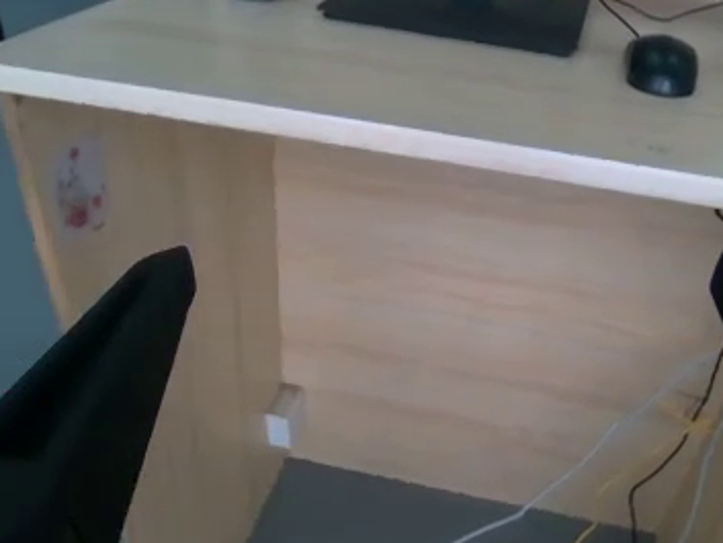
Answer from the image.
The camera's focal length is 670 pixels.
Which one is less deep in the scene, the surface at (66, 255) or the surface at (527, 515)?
the surface at (66, 255)
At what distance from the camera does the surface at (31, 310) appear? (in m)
approximately 1.699 m
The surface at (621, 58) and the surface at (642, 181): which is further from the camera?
the surface at (621, 58)
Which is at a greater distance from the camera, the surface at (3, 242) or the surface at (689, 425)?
the surface at (3, 242)
